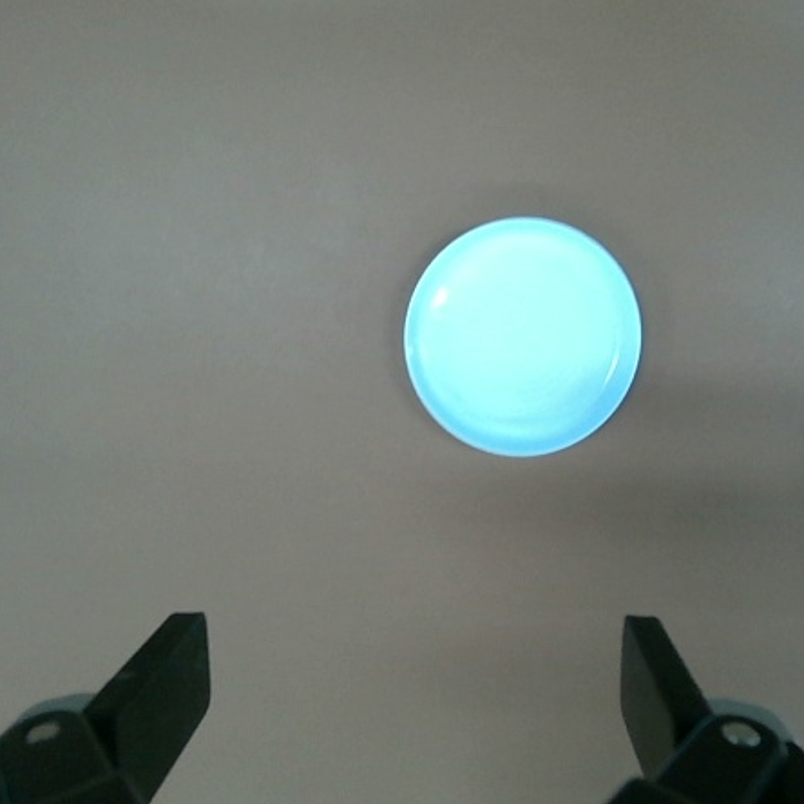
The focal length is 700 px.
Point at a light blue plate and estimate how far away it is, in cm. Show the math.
Location: (522, 323)
Edge pixels: (404, 336), (641, 336)
Size in the image = 641 − 404 = 237 px
Physical size ≈ 18.7 cm
Distance = focal length × physical size / size in the image = 700 × 18.7 / 237 = 55.2 cm
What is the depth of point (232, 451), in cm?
57.8
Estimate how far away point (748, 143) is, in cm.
55.5
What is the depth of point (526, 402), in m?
0.571
